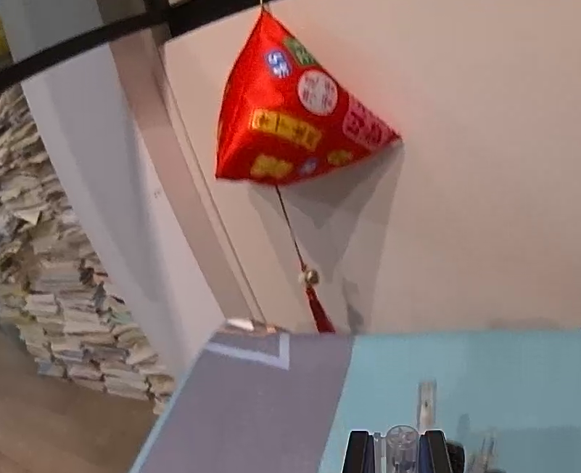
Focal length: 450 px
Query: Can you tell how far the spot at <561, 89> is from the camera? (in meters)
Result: 0.393
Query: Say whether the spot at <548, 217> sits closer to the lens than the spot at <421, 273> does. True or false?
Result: true
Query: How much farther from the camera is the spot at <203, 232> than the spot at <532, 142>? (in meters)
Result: 0.237
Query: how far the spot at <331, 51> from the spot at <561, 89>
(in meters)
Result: 0.252
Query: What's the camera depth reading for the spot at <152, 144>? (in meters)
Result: 0.590
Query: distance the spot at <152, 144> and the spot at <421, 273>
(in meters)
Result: 0.412
